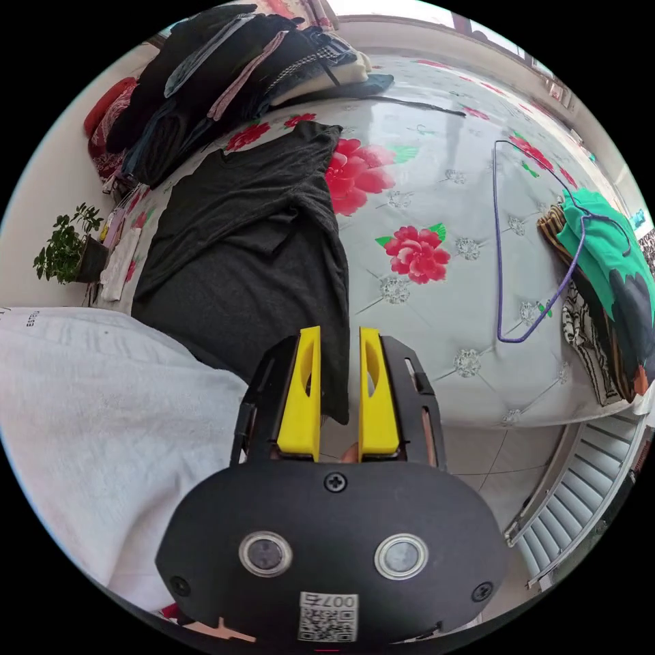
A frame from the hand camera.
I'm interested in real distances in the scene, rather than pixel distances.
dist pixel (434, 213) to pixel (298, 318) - 0.21 m
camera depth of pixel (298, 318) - 0.21 m
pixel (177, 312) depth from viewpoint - 0.26 m
